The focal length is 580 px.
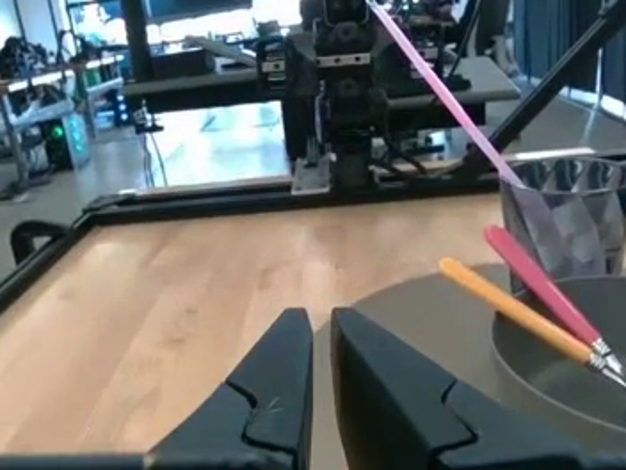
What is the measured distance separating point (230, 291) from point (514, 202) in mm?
275

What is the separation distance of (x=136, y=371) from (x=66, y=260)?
11.46 inches

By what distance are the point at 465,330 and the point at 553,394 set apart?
3.84 inches

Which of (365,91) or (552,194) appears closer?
(552,194)

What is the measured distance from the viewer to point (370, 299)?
1.687ft

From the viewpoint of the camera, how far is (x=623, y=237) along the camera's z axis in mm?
401

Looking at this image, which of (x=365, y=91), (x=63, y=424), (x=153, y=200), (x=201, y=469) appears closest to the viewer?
(x=201, y=469)

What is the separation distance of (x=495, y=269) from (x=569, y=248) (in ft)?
0.49

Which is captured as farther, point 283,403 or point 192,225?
point 192,225

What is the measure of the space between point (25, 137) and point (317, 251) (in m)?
4.64

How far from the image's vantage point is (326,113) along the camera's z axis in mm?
714

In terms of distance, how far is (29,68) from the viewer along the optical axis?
14.804ft

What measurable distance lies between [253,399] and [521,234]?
374 millimetres

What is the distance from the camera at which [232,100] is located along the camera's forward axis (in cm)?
117.1

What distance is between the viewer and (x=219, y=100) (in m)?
1.17

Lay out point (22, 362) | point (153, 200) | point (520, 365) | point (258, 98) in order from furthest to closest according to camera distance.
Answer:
point (258, 98) > point (153, 200) > point (22, 362) > point (520, 365)

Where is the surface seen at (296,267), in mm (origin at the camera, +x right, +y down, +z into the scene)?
(-19, 34, 593)

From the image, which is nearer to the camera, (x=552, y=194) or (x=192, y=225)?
(x=552, y=194)

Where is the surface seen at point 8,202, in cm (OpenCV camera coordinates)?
(-237.8, -25.6, 427.9)

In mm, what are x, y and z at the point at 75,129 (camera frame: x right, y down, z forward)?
(-2028, -902, 4735)

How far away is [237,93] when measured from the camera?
3.817ft

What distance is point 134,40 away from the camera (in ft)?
3.70

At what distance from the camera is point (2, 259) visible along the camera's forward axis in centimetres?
321.7
